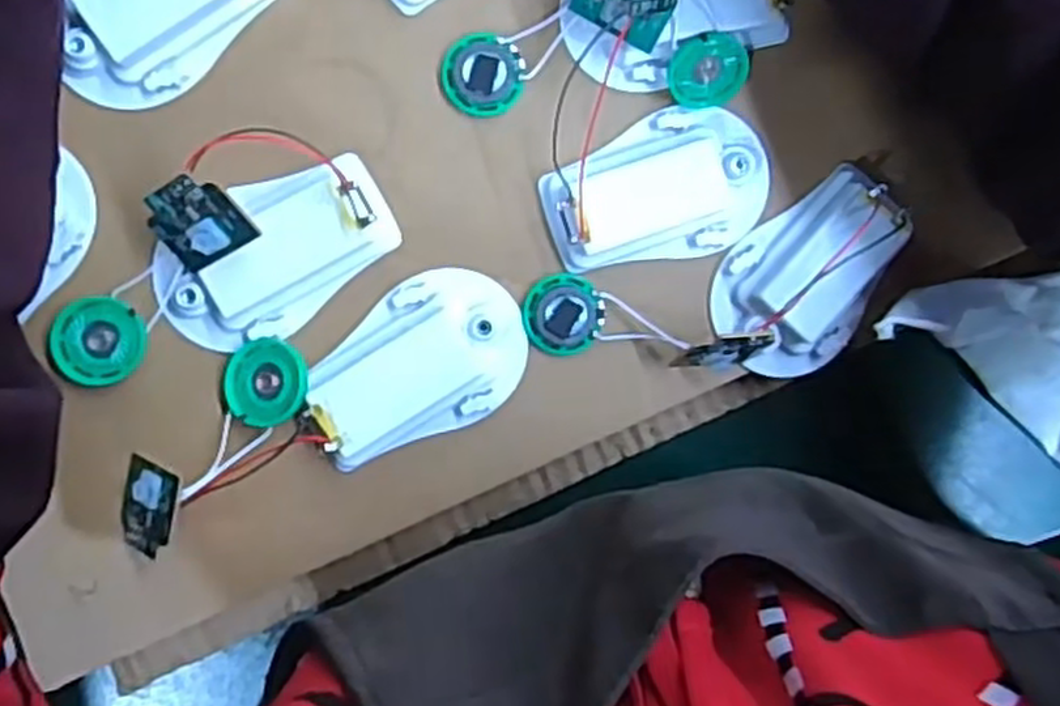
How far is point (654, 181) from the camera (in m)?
0.312
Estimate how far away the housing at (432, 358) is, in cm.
31.4
